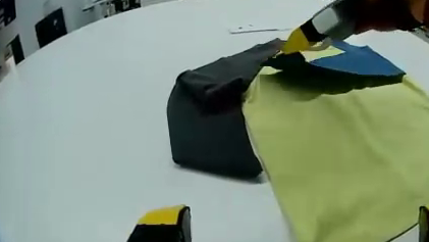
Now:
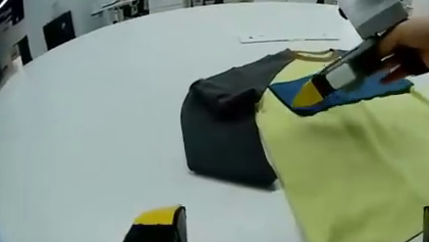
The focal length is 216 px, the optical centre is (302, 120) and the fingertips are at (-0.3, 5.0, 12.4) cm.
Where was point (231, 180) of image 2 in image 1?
[216, 173]
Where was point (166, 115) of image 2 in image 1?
[154, 110]
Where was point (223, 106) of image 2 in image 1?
[210, 97]
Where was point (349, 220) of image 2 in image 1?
[337, 212]
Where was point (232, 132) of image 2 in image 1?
[219, 123]
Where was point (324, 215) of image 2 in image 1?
[312, 208]
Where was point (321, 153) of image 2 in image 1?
[309, 144]
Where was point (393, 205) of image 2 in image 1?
[384, 198]
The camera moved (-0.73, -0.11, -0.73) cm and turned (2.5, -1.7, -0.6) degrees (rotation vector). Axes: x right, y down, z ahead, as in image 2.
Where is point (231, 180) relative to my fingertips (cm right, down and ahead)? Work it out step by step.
Same point in image 1: (216, 173)
Lens distortion: small
With the camera's turn undone = (216, 173) rotated by (-2.5, 1.7, 0.6) degrees = (222, 182)
Shift in x = 222 - 231 = -9 px, too small to triangulate
Depth by eye ~ 21.9 cm
Right of the camera ~ -7.7 cm
Down from the camera ~ 6.5 cm
Offset = (right, down, depth) - fingertips = (-7.7, 6.5, 21.9) - (-0.3, 5.0, 12.4) = (-7.4, 1.5, 9.5) cm
If I closed now, would that point be between the fingertips? no
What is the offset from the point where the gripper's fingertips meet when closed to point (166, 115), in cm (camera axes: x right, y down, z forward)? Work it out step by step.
Same point in image 1: (154, 110)
Lens distortion: too large to triangulate
Depth by eye ~ 28.4 cm
Right of the camera ~ -20.8 cm
Down from the camera ~ -0.7 cm
Offset = (right, down, depth) - fingertips = (-20.8, -0.7, 28.4) - (-0.3, 5.0, 12.4) = (-20.5, -5.7, 16.0) cm
If I closed now, would that point be between the fingertips? no
